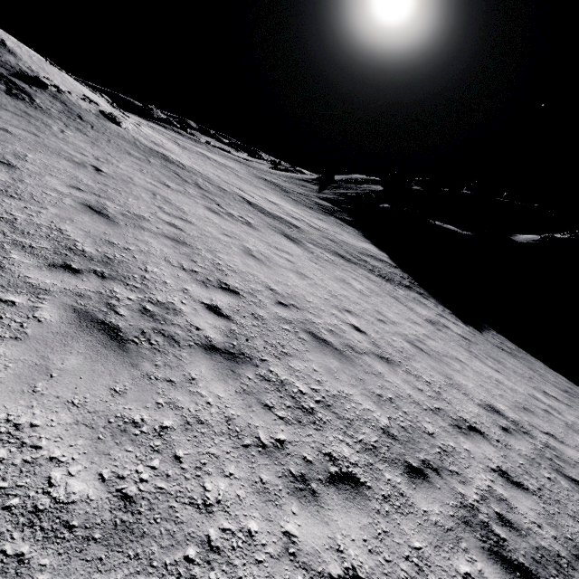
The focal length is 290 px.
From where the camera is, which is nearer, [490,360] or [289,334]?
[289,334]

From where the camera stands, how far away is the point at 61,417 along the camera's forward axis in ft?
8.36

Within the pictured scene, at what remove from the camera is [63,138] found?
1069cm

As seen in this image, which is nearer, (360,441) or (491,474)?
(360,441)

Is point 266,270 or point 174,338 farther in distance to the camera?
point 266,270

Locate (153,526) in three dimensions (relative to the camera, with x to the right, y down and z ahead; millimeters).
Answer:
(-1031, 1791, 2191)

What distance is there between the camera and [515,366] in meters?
12.5

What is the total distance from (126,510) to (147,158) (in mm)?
16796

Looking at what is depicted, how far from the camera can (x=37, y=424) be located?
2.41 meters

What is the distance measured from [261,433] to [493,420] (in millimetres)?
6305

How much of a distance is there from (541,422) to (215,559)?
9.88m

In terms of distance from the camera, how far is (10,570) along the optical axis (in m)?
1.70

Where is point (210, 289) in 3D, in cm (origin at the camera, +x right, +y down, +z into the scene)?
(-162, -1, 593)

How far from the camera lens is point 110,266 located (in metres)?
4.96

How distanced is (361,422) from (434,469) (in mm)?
1230

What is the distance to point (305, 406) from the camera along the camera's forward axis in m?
4.18

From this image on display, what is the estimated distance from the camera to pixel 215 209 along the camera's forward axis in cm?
1254

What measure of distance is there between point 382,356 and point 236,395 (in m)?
4.40

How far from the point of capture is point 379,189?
49625 millimetres

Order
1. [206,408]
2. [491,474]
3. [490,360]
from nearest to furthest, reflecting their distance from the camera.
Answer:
[206,408] → [491,474] → [490,360]

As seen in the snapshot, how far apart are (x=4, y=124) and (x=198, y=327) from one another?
33.6ft

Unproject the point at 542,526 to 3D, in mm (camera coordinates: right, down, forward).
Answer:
(3770, 3527, 4316)

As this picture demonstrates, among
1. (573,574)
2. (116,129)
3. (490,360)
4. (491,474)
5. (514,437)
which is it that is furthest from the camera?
(116,129)
